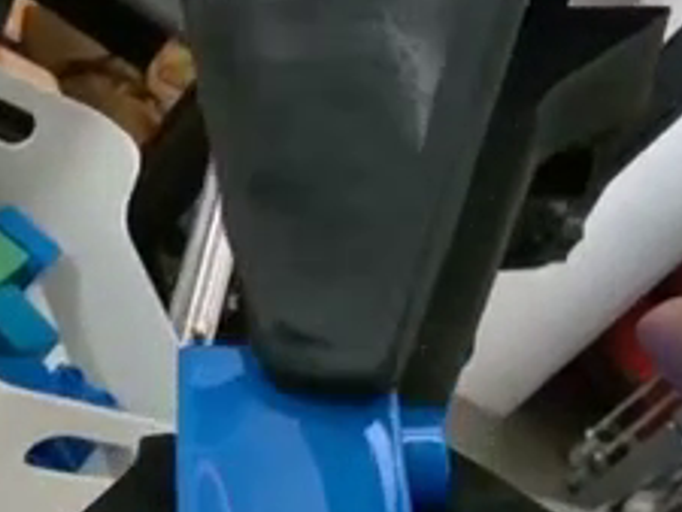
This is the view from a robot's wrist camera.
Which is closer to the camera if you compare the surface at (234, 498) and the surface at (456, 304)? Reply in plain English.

Between the surface at (234, 498) and the surface at (456, 304), the one more in the foreground is the surface at (234, 498).

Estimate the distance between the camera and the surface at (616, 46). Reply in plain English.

The surface at (616, 46) lies at roughly 15.1 centimetres from the camera.

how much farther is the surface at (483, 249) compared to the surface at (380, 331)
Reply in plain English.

The difference in camera distance, the surface at (483, 249) minus the surface at (380, 331), is 4.4 centimetres.

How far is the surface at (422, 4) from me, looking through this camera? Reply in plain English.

Looking through the camera, the surface at (422, 4) is about 9.3 centimetres away.

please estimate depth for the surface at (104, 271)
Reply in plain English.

The camera sees the surface at (104, 271) at a depth of 43.0 centimetres.

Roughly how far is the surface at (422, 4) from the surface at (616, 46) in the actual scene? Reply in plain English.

Straight-line distance, the surface at (422, 4) to the surface at (616, 46): 6.7 centimetres.

